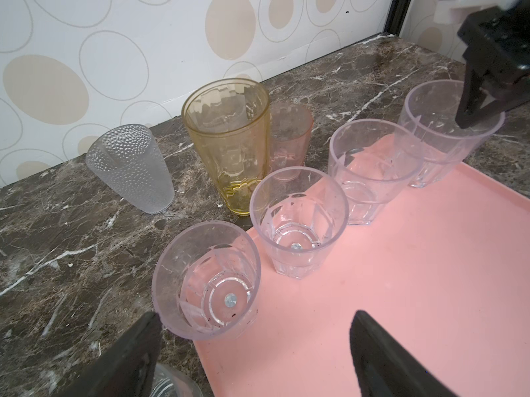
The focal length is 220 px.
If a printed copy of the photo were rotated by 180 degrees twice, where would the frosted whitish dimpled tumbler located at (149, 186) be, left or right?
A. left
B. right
A
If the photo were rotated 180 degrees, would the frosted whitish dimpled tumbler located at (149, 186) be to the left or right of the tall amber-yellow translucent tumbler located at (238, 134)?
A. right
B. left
A
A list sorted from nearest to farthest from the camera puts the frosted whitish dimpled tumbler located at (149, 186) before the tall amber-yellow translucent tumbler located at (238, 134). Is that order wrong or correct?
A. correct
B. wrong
B
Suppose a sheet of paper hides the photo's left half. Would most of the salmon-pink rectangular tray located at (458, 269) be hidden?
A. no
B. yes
A
